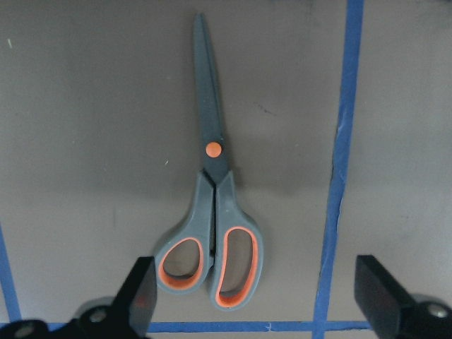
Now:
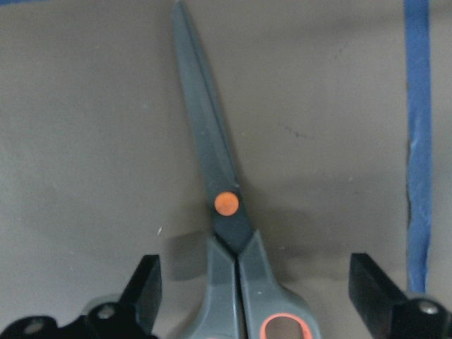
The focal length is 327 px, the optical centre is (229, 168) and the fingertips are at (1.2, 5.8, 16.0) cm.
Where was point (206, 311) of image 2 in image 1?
[190, 219]
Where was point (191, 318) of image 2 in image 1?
[179, 225]
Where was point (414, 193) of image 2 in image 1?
[337, 160]
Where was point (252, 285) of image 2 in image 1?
[223, 205]
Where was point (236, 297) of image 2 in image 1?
[212, 212]
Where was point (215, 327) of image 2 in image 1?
[194, 230]
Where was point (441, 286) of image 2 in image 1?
[348, 225]
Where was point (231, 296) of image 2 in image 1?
[208, 210]
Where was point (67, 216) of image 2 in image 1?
[106, 143]
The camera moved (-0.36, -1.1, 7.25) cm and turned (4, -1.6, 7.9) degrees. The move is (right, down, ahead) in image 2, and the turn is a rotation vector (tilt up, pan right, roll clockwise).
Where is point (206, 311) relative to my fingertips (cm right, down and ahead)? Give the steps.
Same point in image 1: (190, 219)
Lens distortion: small
Without the rotation = (190, 219) rotated by (-4, 1.6, -7.9) degrees = (208, 247)
Shift in y = 247 - 311 = -64 px
Pixels from centre = 247 - 168 = 79 px
Depth = (focal length × move down - pixels from centre × move ahead) / shift = (327 × (-1.1) - 79 × 7.25) / (-64) = (-359.7 - 572.75) / (-64) = -932.45 / (-64) = 14.6 cm
Right of the camera = (x - centre x) × depth / focal length = (206 - 229) × 14.6 / 327 = -1.0 cm
Down from the camera = (y - centre y) × depth / focal length = (311 - 168) × 14.6 / 327 = 6.4 cm
Offset = (right, down, depth) - fingertips = (-1.0, 6.4, 14.6) - (1.2, 5.8, 16.0) = (-2.2, 0.6, -1.4) cm
If I closed now, would that point be between the fingertips? maybe
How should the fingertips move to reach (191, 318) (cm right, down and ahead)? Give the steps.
Same point in image 1: (179, 225)
Lens distortion: small
Without the rotation = (179, 225) rotated by (-4, 1.6, -7.9) degrees = (198, 254)
Shift in y = 254 - 318 = -64 px
Pixels from centre = 254 - 168 = 86 px
Depth = (focal length × move down - pixels from centre × move ahead) / shift = (327 × (-1.1) - 86 × 7.25) / (-64) = (-359.7 - 623.5) / (-64) = -983.2 / (-64) = 15.4 cm
Right of the camera = (x - centre x) × depth / focal length = (191 - 229) × 15.4 / 327 = -1.8 cm
Down from the camera = (y - centre y) × depth / focal length = (318 - 168) × 15.4 / 327 = 7.1 cm
Offset = (right, down, depth) - fingertips = (-1.8, 7.1, 15.4) - (1.2, 5.8, 16.0) = (-3.0, 1.3, -0.6) cm
If I closed now, would that point be between the fingertips? maybe
